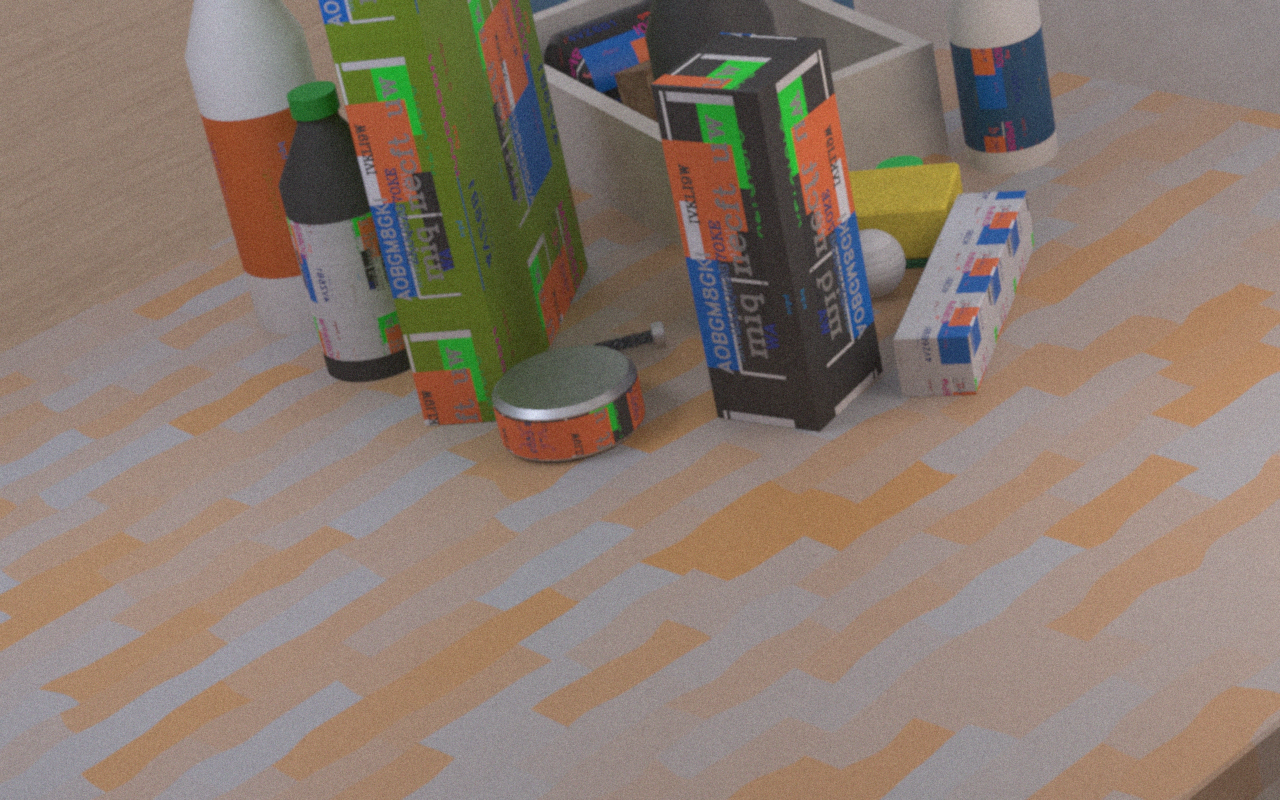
Can you tell how far the surface at (948, 160) is from the camera? -> 2.00 m.
camera to the can located at (568, 404) distance pls -> 1.72 m.
How far does the camera sit from the surface at (266, 331)? -> 1.97 m.
Checking: how far is the can located at (568, 404) from the bolt located at (638, 339)? -> 0.13 m.
Which object has the greater depth, the surface at (7, 282) or the box located at (964, 295)? -> The surface at (7, 282).
How far away from the viewer does the bolt located at (638, 339) sit? -> 1.83 m.
